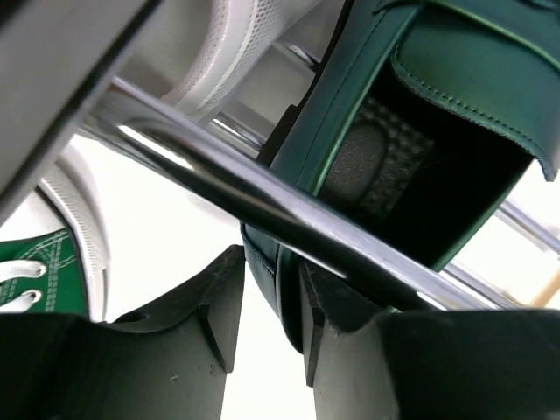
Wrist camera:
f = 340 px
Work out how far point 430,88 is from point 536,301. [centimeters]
23.2
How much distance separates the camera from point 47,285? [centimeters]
21.3
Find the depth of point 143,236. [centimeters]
24.7
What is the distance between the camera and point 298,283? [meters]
0.125
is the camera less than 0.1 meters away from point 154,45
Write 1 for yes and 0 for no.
0
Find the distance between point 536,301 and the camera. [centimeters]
26.8
